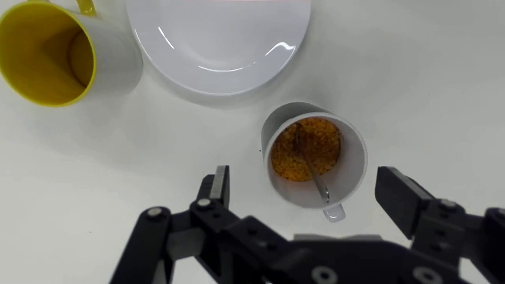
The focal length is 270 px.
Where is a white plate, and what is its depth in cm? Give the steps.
Pixel: (219, 44)
Edges: (141, 47), (298, 47)
Span in pixels = 298 - 141 = 157 px
Real span ≈ 16.8 cm
Depth = focal length · real span / span in pixels = 270 · 16.8 / 157 = 28.9 cm
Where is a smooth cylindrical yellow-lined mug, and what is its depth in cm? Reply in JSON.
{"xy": [71, 59], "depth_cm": 29.8}
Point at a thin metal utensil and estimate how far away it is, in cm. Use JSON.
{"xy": [298, 147], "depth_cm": 28.3}
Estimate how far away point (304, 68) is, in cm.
30.7
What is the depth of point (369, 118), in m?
0.321
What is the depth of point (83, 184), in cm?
34.5
